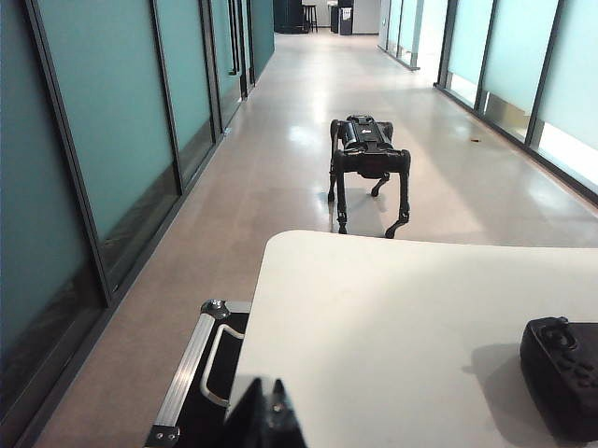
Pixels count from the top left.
required lateral move for the remote control at pixel (565,373)	right
camera depth of the remote control at pixel (565,373)	34 cm
